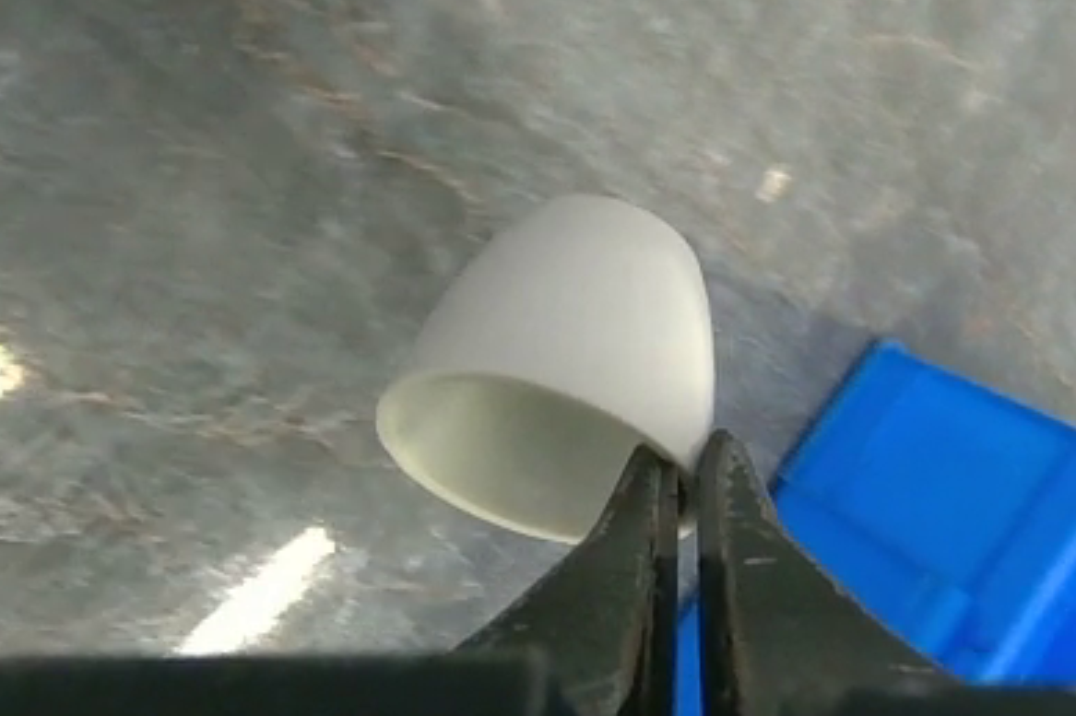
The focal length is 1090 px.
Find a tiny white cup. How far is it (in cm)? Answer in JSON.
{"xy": [562, 355], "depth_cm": 13.2}
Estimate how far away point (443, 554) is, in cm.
23.1
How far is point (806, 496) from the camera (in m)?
0.300
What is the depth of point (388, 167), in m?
0.191
